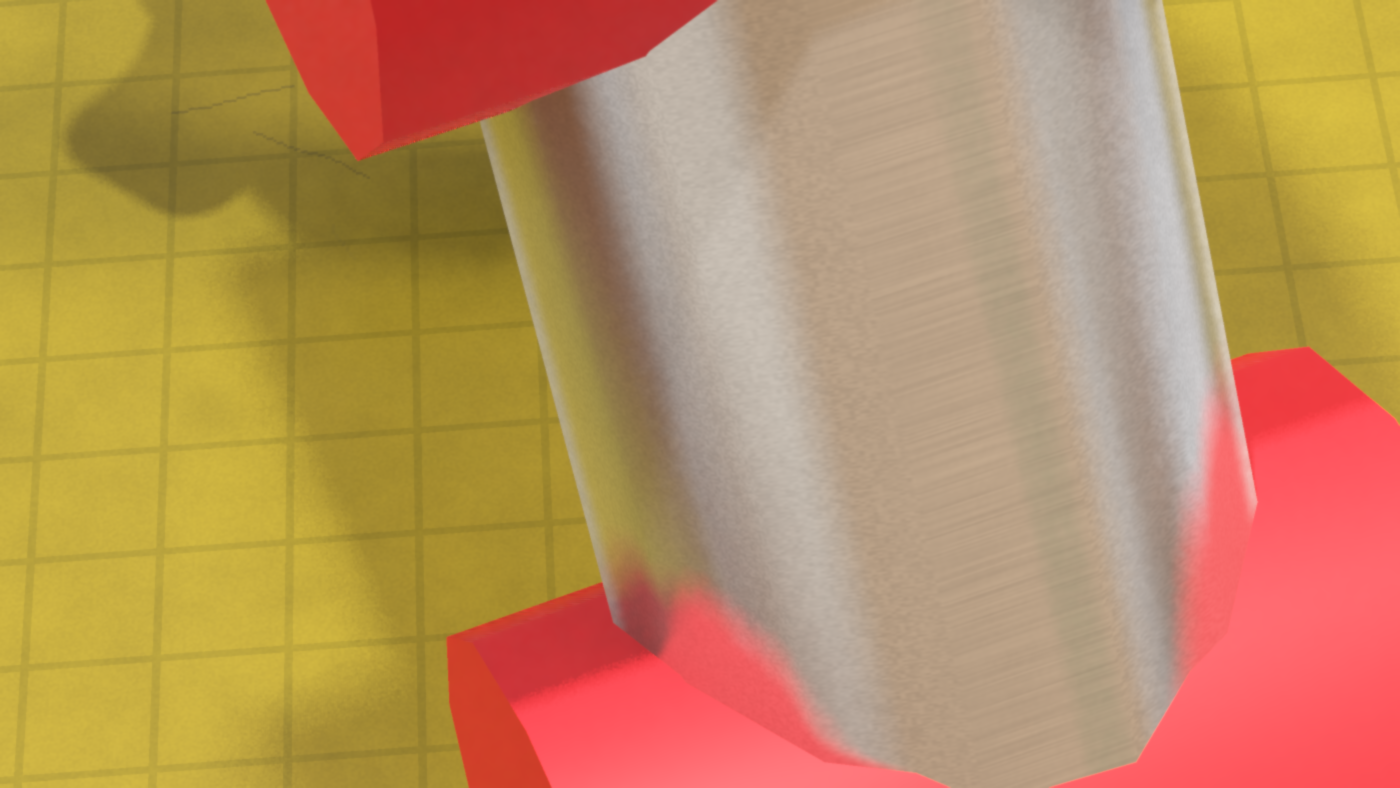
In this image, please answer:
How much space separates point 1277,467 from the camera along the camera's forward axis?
1.650 ft

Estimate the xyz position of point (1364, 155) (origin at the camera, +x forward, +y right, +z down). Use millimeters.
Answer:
(828, 136, -49)

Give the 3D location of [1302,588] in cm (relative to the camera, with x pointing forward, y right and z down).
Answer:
(49.2, 7.3, 2.4)

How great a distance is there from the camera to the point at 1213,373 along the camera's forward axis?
486 mm

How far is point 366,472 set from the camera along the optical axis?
0.790m

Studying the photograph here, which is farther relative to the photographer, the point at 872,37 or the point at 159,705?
the point at 159,705

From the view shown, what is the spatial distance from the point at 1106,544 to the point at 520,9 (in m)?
0.100

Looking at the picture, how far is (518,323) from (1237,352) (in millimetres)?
143

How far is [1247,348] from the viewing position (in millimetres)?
798

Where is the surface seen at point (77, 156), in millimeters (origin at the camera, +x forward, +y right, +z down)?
(845, -130, -50)

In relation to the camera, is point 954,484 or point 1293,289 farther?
point 1293,289

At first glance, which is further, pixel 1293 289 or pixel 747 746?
pixel 1293 289

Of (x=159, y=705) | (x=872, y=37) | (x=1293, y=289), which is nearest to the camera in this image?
(x=872, y=37)

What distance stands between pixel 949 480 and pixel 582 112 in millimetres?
59

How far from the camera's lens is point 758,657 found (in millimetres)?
478

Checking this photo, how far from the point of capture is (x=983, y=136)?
448 mm

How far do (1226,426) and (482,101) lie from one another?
0.108 m

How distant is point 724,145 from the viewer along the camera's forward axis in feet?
1.464

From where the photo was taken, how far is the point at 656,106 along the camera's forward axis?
0.446 m

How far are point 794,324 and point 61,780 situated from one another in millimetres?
330

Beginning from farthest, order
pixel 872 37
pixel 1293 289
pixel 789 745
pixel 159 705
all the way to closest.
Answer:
pixel 1293 289, pixel 159 705, pixel 789 745, pixel 872 37

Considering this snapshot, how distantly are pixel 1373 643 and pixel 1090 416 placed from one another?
5.1cm

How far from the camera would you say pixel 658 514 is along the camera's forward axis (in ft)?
1.563
